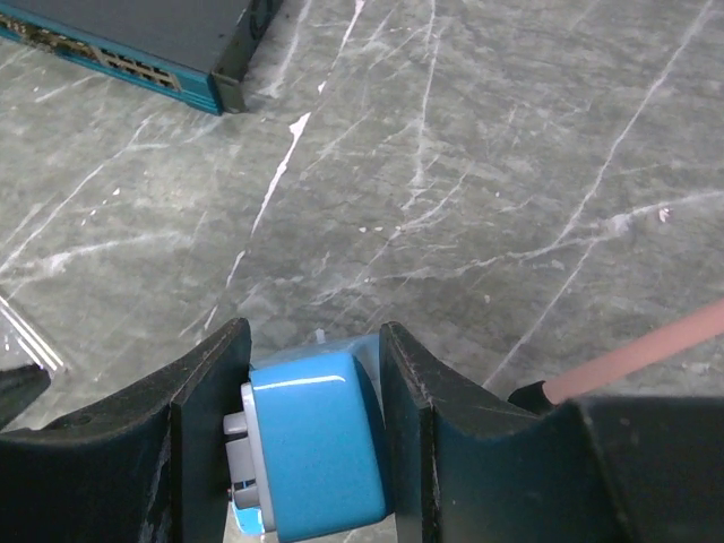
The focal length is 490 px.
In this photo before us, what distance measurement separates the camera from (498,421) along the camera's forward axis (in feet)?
0.24

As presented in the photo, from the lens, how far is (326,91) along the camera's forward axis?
36.3 centimetres

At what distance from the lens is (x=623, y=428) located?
3.4 cm

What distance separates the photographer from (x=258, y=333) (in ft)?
1.02

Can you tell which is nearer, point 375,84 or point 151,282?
point 151,282

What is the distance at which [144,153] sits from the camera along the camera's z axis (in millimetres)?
341

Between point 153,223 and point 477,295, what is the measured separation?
22.3 centimetres

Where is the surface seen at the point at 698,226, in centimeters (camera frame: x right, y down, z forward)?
(23.1, -3.1, 34.8)

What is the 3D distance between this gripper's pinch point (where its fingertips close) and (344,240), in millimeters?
186

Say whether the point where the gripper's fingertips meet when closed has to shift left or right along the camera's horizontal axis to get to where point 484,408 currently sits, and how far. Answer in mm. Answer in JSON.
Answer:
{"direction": "right", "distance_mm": 34}

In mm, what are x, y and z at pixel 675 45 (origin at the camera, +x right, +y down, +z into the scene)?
(243, -175, 390)

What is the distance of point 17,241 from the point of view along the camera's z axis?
1.043ft

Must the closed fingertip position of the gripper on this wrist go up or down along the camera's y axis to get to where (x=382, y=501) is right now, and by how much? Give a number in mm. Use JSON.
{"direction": "down", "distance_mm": 32}

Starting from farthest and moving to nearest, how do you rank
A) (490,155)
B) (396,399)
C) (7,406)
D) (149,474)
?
(490,155) > (7,406) > (396,399) > (149,474)

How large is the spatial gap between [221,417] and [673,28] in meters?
0.46

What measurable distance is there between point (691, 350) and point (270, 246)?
28.0 centimetres

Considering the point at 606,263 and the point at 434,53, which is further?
the point at 434,53

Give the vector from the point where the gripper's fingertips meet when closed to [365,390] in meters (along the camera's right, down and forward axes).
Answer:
(0.015, 0.010, -0.033)

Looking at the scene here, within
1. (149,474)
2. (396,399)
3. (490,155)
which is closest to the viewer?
(149,474)

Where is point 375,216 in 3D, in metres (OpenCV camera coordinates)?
(0.008, -0.038, 0.337)

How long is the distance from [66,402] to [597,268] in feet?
1.16

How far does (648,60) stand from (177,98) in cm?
35.9

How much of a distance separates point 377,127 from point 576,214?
0.15 metres

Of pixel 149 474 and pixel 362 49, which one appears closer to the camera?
pixel 149 474

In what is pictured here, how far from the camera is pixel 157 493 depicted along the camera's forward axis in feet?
0.23

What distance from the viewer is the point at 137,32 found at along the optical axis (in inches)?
12.55

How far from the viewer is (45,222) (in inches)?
12.71
